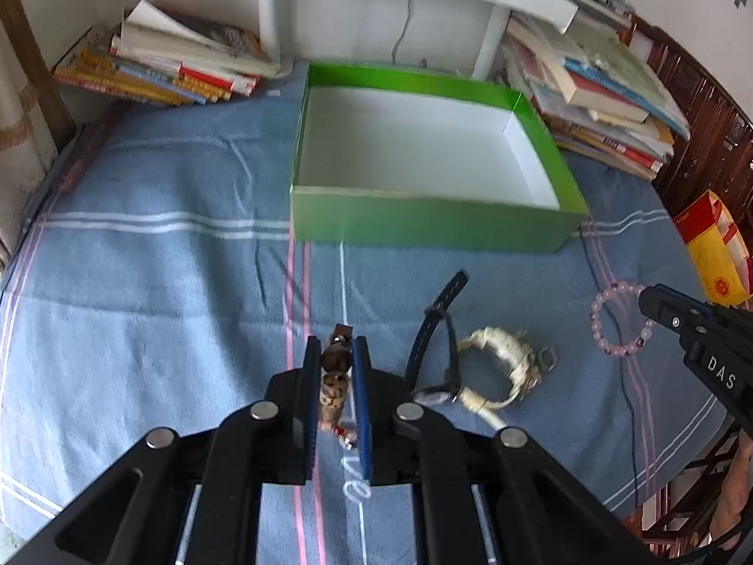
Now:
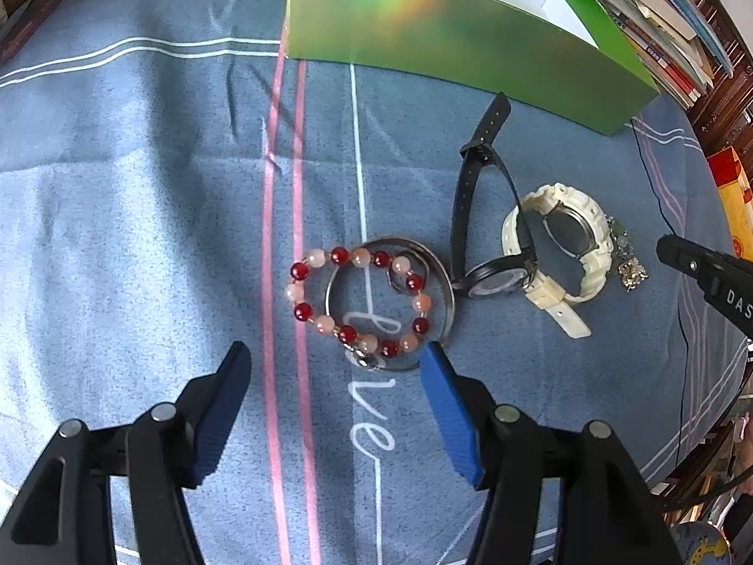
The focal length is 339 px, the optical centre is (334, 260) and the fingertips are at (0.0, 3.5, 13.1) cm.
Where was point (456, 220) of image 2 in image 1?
[413, 357]
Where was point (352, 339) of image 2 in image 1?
[342, 432]
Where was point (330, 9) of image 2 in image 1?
[322, 213]
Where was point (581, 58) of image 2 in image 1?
[520, 216]
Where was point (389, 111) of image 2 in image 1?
[367, 281]
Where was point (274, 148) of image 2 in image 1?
[291, 316]
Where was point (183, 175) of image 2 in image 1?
[235, 336]
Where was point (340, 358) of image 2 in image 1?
[336, 444]
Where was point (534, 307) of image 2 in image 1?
[468, 411]
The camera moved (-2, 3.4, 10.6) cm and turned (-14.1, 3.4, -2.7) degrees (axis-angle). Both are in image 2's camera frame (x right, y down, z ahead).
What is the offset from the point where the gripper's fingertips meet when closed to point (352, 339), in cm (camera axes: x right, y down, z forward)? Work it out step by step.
Match in image 1: (342, 432)
Lens distortion: significant, but it mostly cancels in the depth
With the camera's turn undone = (342, 432) rotated by (14.1, -3.4, 2.7) degrees = (316, 337)
Parallax in x = 316 - 352 = -36 px
Pixels from centre = 316 - 334 = -18 px
Depth = (focal length * move right - pixels from centre * move ahead) / parallax = (339 * (-2) - (-18) * 10.6) / (-36) = (-678 - (-190.8)) / (-36) = -487.2 / (-36) = 13.5 cm
Right of the camera = (x - centre x) * depth / focal length = (352 - 334) * 13.5 / 339 = 0.7 cm
Down from the camera = (y - centre y) * depth / focal length = (339 - 260) * 13.5 / 339 = 3.1 cm
Offset = (right, down, depth) - fingertips = (0.7, 3.1, 13.5) - (0.0, 3.5, 13.1) = (0.7, -0.4, 0.4) cm
Is that point where the fingertips would close? yes
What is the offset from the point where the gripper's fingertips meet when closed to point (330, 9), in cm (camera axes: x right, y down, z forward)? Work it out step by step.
Match in image 1: (322, 213)
Lens distortion: too large to triangulate
Estimated depth: about 14.7 cm
Right of the camera: about -0.2 cm
Down from the camera: about -13.6 cm
Offset = (right, down, depth) - fingertips = (-0.2, -13.6, 14.7) - (0.0, 3.5, 13.1) = (-0.2, -17.1, 1.6) cm
Is that point where the fingertips would close? no
